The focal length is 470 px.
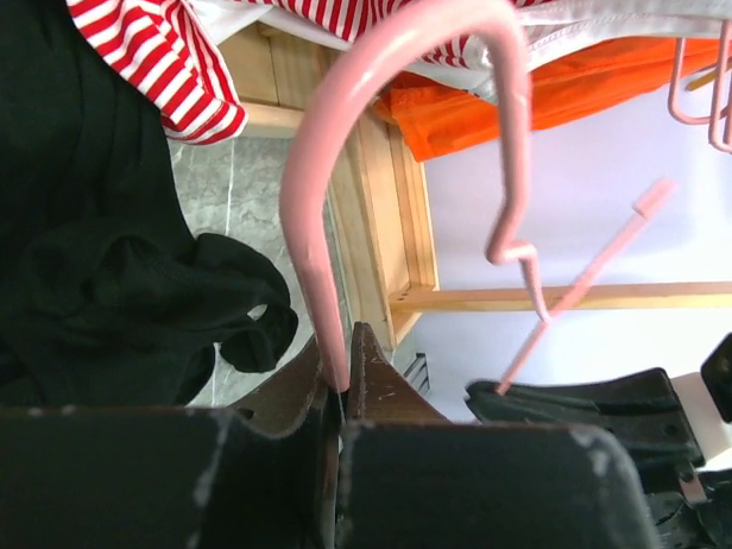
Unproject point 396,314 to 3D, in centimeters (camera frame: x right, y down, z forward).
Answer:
(4.4, 5.7, 67.0)

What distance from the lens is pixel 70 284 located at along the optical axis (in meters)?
0.24

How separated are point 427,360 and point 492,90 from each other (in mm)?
655

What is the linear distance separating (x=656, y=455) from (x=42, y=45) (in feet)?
1.21

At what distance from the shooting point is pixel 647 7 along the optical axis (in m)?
0.23

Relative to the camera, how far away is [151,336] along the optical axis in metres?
0.27

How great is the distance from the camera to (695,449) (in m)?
0.25

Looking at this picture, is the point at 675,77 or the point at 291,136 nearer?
the point at 675,77

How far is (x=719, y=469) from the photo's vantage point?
0.864 ft

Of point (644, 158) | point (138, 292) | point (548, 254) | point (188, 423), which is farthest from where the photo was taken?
point (548, 254)

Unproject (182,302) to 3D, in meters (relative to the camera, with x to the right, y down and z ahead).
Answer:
(-0.122, 0.018, 0.309)

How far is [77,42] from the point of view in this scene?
21.3 cm

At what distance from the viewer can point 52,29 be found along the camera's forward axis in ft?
0.68

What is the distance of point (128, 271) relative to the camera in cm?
27.6

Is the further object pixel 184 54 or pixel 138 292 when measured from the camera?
pixel 138 292

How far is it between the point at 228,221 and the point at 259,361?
0.12 m

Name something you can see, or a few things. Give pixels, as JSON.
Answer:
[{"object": "thin pink hanger", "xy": [304, 166]}]

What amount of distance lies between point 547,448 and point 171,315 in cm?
29.2
